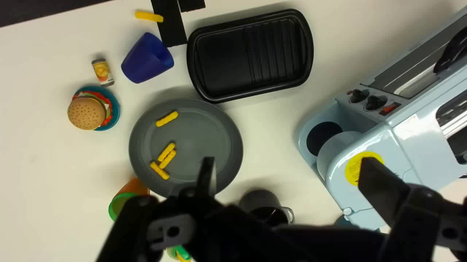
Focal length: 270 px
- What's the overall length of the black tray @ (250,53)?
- 25.9cm.
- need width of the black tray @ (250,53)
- 15.3cm.
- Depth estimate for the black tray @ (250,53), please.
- 55.8cm.
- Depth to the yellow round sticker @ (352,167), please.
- 43.9cm.
